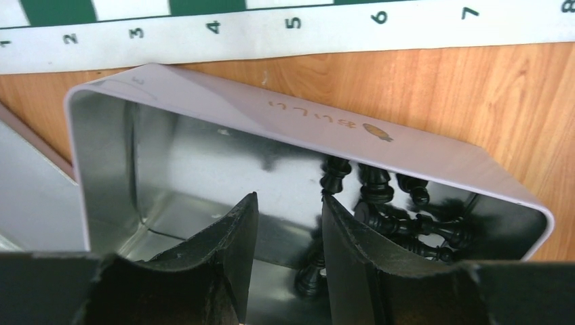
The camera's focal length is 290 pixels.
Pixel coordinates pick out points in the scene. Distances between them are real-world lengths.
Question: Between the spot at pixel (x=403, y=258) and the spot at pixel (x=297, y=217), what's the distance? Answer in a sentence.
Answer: My estimate is 11.3 cm.

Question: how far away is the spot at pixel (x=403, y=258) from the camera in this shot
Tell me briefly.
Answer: About 7.3 cm from the camera.

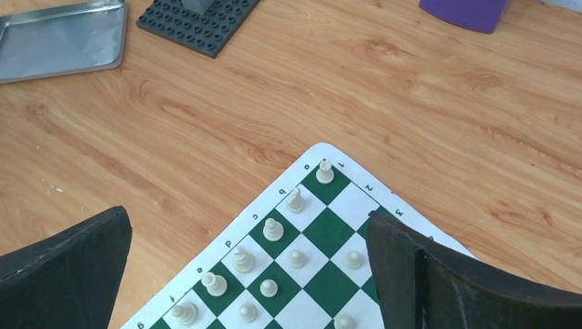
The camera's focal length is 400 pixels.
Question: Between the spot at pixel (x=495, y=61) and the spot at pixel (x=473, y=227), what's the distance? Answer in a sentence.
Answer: My estimate is 20.1 cm.

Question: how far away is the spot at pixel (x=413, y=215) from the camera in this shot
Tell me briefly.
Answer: About 39.0 cm from the camera.

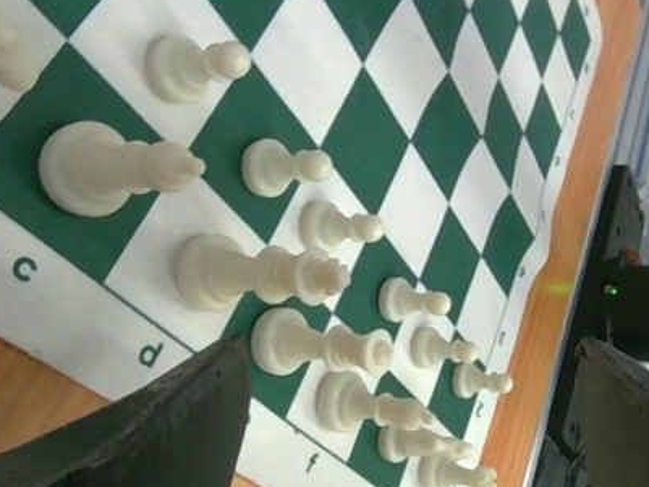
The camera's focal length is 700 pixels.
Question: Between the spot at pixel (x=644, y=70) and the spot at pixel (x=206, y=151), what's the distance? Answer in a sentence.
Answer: My estimate is 44.5 cm.

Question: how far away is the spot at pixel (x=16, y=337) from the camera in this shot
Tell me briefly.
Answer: About 14.6 cm from the camera.

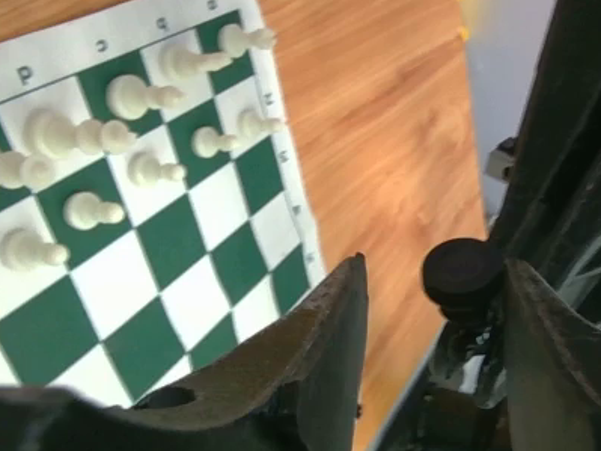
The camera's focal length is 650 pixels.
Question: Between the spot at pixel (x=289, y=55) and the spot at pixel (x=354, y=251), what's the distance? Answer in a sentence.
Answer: My estimate is 16.0 cm.

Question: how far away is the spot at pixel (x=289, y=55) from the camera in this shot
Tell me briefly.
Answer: About 41.2 cm from the camera.

